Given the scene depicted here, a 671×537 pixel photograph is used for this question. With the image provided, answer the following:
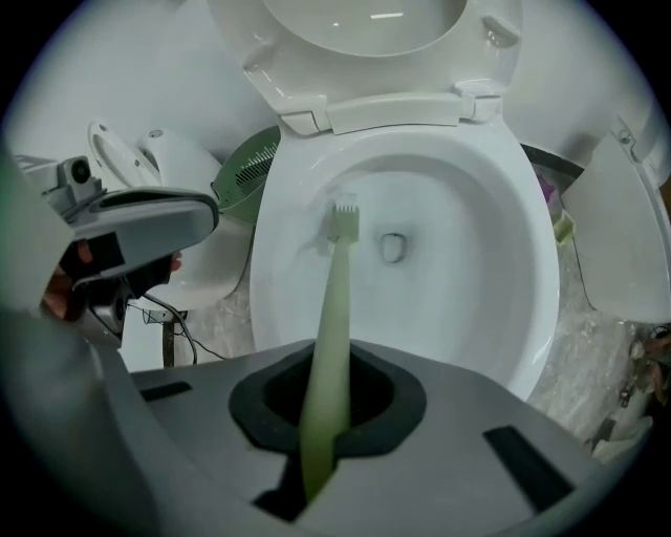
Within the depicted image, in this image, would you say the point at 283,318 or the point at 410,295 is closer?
the point at 283,318

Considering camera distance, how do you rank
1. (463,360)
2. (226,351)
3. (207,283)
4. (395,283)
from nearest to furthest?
(463,360)
(395,283)
(207,283)
(226,351)

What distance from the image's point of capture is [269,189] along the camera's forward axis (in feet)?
0.68

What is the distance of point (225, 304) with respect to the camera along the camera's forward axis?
70.6 centimetres

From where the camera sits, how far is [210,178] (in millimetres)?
444

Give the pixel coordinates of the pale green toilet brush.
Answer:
[328,337]

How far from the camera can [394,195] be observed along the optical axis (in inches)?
11.68

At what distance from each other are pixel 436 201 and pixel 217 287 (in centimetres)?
80.3

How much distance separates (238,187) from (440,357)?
0.82 metres

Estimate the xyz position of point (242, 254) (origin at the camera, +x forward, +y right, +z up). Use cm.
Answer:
(68.0, -43.0, 4.7)

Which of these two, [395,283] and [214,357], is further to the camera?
[214,357]

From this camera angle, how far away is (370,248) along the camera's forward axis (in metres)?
0.37

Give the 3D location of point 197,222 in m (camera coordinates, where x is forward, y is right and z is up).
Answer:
(0.072, -0.078, 0.024)

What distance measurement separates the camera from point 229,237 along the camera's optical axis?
57.3cm

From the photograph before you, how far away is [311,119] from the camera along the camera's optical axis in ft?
0.56

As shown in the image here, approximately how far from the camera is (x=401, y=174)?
260 mm

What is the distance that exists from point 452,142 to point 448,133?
0.01 metres

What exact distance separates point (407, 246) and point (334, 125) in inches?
12.00
